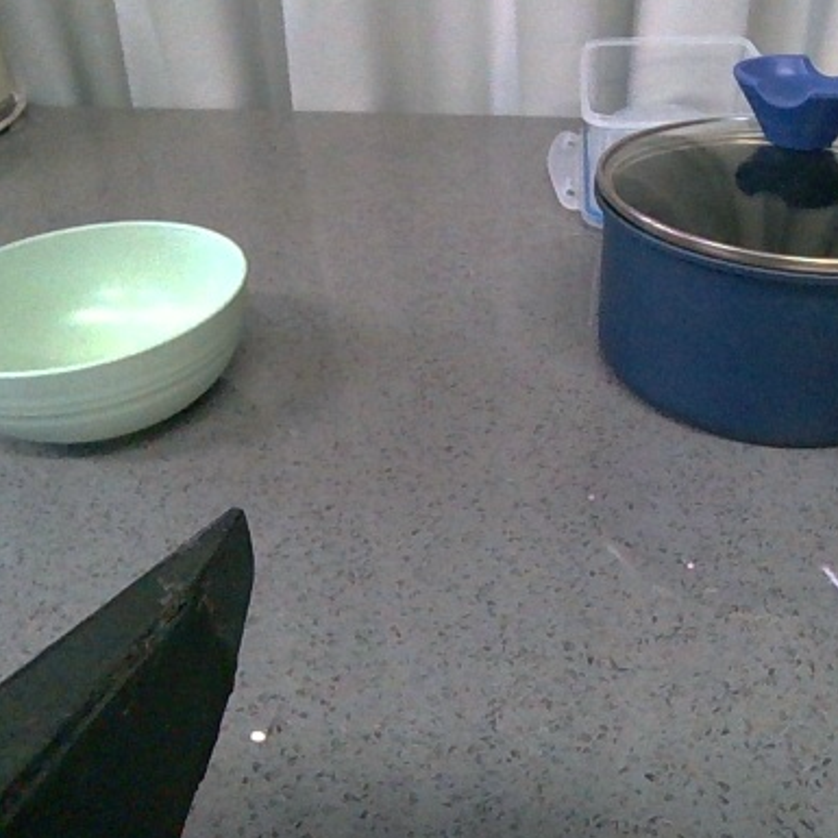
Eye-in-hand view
Q1. How much more forward travel do the fingers need to be level with the whole pot @ column 784, row 305? (in millimetres)
A1. ~211 mm

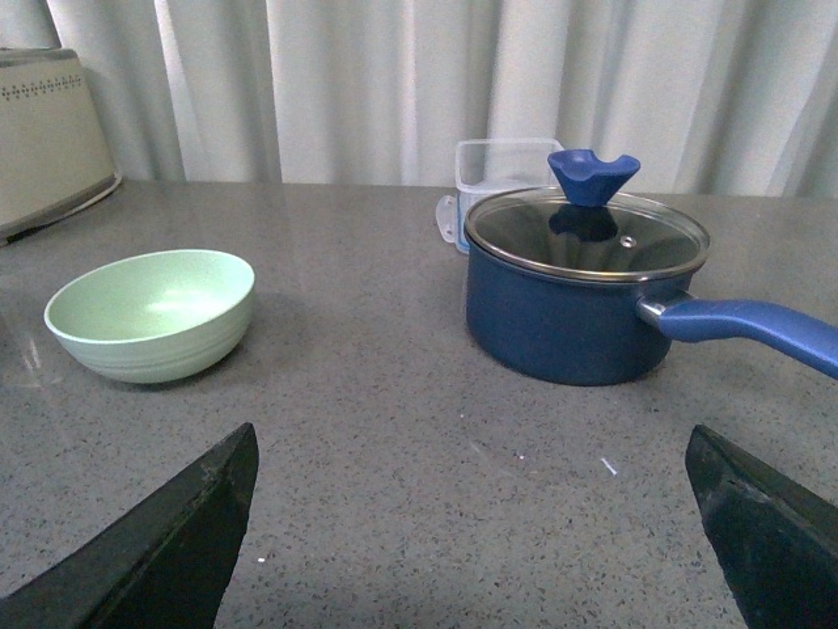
Q2. How much more forward travel do the fingers need to be level with the whole pot @ column 578, row 298? (in millimetres)
A2. ~211 mm

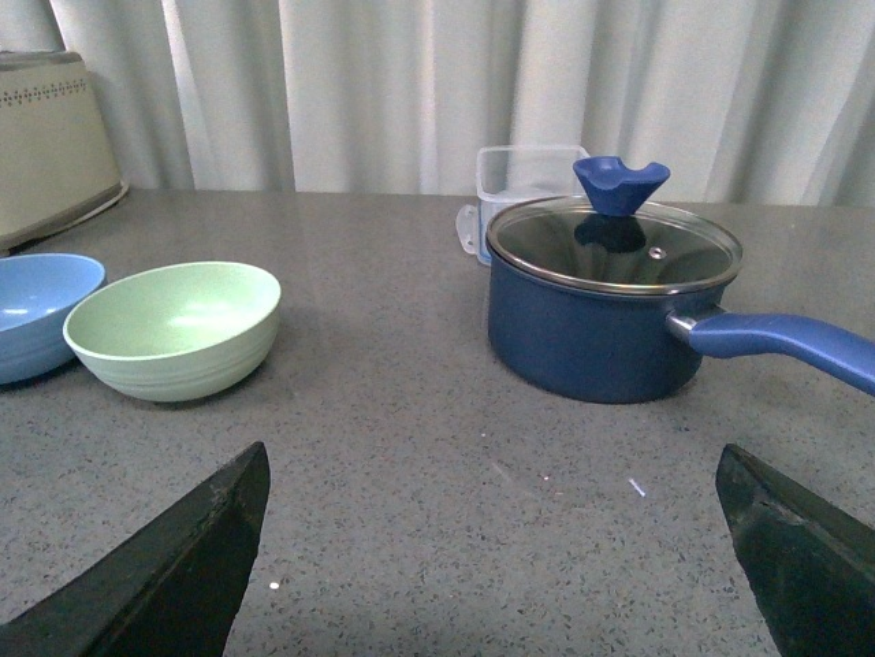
Q3. How much more forward travel do the fingers need to be level with the whole pot @ column 606, row 315? (in millimetres)
A3. ~210 mm

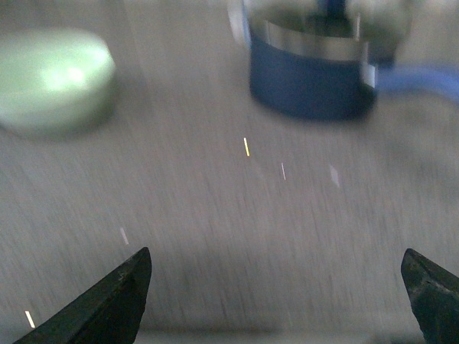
Q4. How much more forward travel do the fingers need to be level with the green bowl @ column 56, row 70? (in millimetres)
A4. ~303 mm

